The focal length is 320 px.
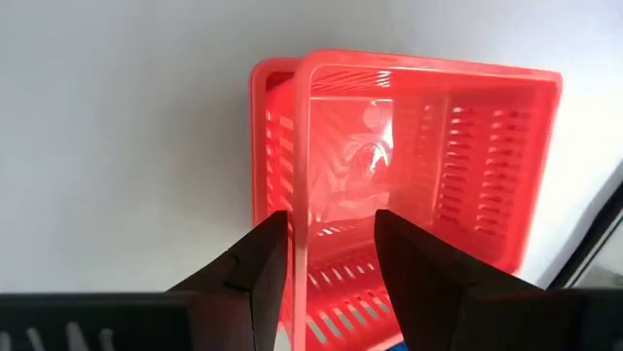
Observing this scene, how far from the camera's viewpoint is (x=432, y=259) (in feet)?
0.225

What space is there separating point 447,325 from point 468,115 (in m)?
0.172

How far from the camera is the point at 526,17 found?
0.231m

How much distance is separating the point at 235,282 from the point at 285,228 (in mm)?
34

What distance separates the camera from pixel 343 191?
0.198 m

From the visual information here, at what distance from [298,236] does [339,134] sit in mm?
97

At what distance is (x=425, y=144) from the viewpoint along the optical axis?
0.215 m

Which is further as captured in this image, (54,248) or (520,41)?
(520,41)

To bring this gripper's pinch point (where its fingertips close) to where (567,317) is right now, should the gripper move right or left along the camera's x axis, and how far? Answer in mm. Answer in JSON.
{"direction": "right", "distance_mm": 19}

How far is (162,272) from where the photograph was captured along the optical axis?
0.188m

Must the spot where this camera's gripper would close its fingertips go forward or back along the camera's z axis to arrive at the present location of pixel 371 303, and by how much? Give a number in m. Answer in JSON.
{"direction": "forward", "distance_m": 0.064}

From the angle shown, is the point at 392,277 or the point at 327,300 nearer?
the point at 392,277

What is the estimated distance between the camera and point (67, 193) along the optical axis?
161 mm

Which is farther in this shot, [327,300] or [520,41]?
[520,41]

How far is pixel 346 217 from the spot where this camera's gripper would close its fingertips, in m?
0.095

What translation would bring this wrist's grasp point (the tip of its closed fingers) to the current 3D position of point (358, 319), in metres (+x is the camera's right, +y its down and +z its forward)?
(0.014, 0.056, 0.055)

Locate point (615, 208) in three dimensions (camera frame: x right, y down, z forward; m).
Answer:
(0.320, 0.034, 0.328)

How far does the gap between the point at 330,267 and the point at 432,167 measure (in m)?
0.100

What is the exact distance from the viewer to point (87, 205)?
0.165 metres

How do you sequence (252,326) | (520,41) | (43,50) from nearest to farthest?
(252,326) → (43,50) → (520,41)

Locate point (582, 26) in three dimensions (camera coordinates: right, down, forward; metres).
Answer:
(0.220, -0.121, 0.253)

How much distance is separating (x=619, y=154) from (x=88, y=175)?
1.504ft

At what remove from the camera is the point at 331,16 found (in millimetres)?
182

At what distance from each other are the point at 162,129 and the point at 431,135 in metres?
0.168

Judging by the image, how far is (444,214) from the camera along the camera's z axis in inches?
8.75

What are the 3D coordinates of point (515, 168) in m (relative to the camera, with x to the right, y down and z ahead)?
(0.118, -0.005, 0.181)

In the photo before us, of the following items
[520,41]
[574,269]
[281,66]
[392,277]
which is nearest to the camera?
[392,277]
